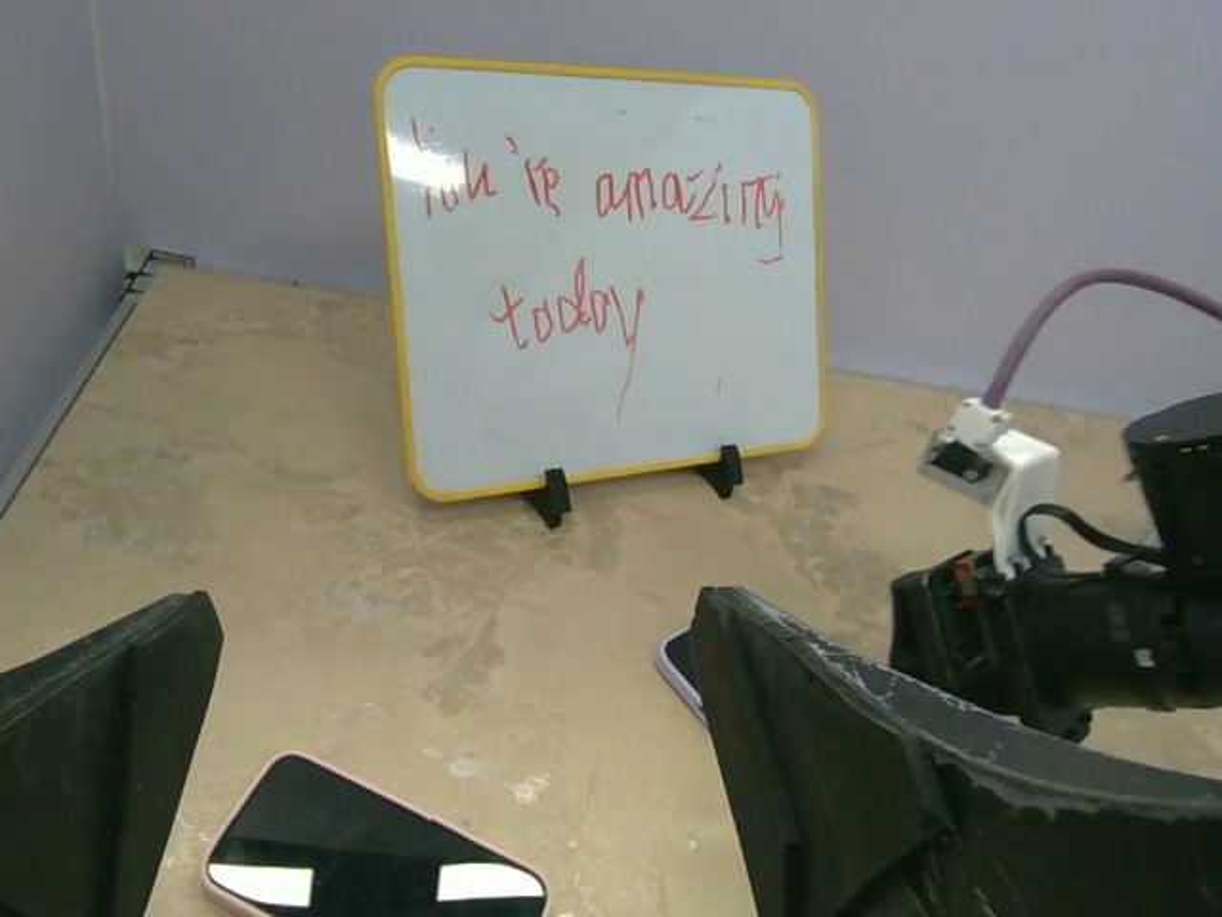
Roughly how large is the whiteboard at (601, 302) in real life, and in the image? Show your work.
Actual span: about 27.5 cm
Opposite edges: (596, 69), (606, 475)
Span in pixels = sqrt((606 - 596)^2 + (475 - 69)^2) = 406 px
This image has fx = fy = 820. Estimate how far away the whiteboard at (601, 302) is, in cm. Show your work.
Distance from the camera = focal length * actual span / span in pixels = 820 * 27.5 / 406 = 55.5 cm
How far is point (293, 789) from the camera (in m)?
0.391
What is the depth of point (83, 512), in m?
0.506
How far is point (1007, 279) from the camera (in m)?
0.765
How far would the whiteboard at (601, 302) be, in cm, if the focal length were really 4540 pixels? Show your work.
Distance from the camera = focal length * actual span / span in pixels = 4540 * 27.5 / 406 = 307.5 cm
